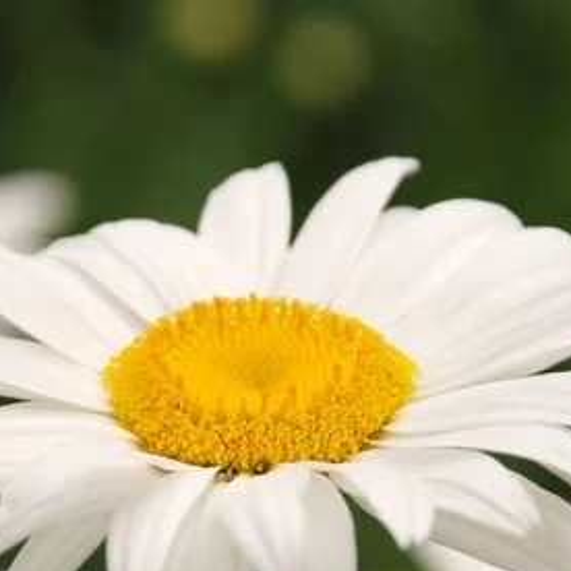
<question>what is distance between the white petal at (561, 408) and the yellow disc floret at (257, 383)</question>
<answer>31 millimetres</answer>
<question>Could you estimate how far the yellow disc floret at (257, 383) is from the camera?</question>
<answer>253 millimetres</answer>
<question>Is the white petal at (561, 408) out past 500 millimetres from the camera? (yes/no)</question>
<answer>no</answer>
